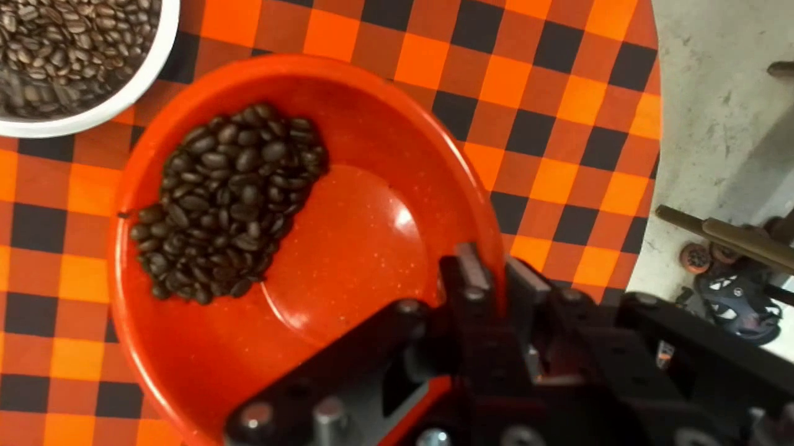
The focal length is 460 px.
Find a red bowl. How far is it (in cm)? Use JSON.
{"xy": [398, 205], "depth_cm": 21.2}
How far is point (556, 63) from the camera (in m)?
0.418
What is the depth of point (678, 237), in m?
1.406
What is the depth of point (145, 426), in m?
0.442
